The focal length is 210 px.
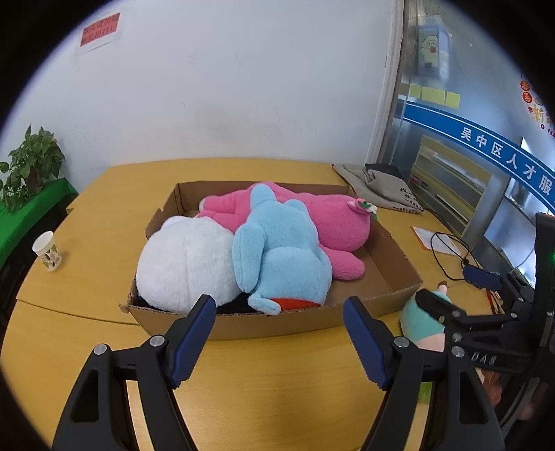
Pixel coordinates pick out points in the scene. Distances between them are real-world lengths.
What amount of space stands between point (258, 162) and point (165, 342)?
85.8 centimetres

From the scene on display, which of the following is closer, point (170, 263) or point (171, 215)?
point (170, 263)

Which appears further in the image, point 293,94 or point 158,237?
point 293,94

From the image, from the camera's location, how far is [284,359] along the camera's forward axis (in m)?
0.257

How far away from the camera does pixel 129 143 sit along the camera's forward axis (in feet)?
2.319

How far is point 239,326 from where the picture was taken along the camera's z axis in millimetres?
238

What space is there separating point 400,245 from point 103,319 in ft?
2.221

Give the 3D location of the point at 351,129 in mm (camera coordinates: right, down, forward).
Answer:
(347, -526, 877)

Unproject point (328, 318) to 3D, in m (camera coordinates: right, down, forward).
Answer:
(0.068, 0.106, 0.270)

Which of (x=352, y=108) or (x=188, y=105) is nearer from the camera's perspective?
(x=188, y=105)

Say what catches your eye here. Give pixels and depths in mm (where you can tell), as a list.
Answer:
- round white plush [187,263]: 219 mm
- pale blue plush [284,249]: 268 mm
- paper cup [47,246]

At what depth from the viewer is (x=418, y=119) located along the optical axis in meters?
0.714

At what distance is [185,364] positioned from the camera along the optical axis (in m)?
0.070

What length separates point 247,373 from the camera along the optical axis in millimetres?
235

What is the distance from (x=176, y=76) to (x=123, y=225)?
631 millimetres

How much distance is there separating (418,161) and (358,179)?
36.6 centimetres

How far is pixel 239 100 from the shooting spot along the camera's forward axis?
718 millimetres

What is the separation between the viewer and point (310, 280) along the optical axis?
0.256 meters
